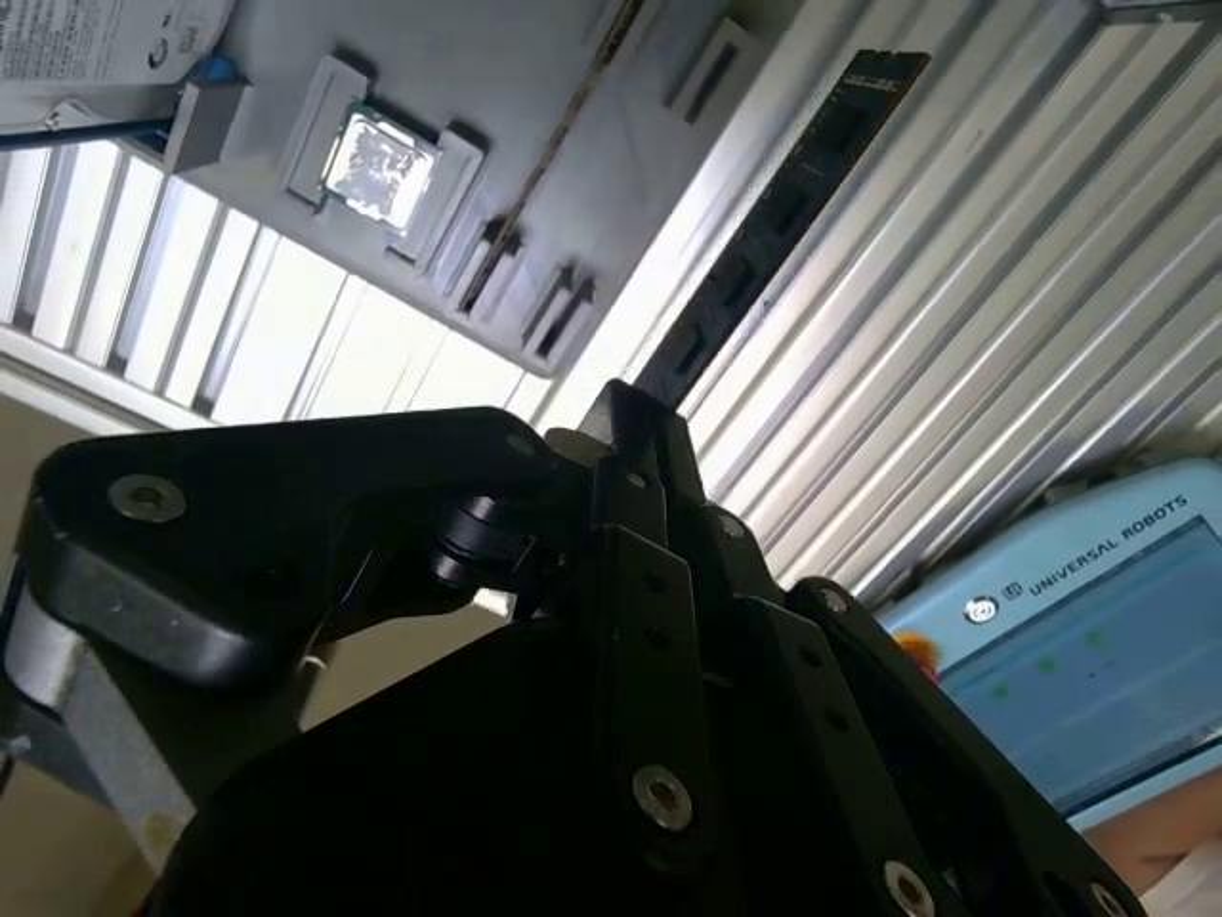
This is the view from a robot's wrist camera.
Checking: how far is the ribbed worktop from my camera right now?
About 33.9 cm
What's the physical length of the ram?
About 7.6 cm
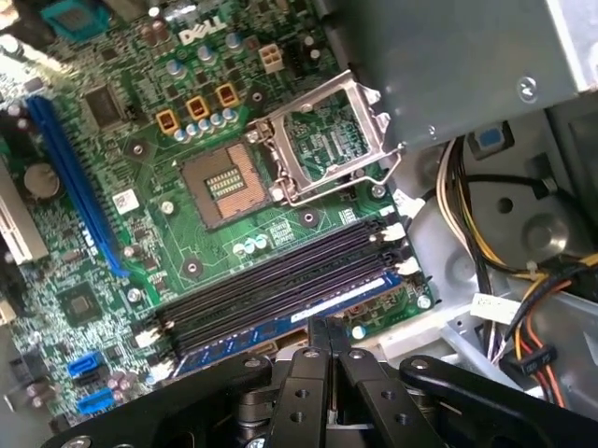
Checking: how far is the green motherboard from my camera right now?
About 21.0 cm
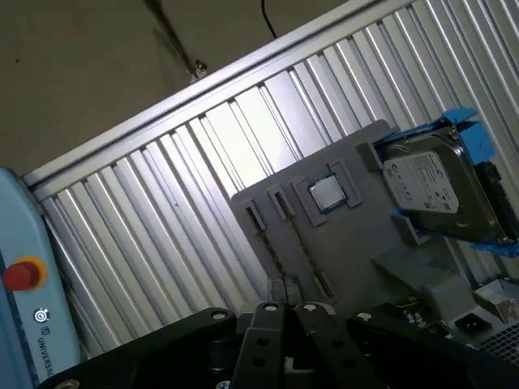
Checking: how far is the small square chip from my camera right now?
About 36.2 cm
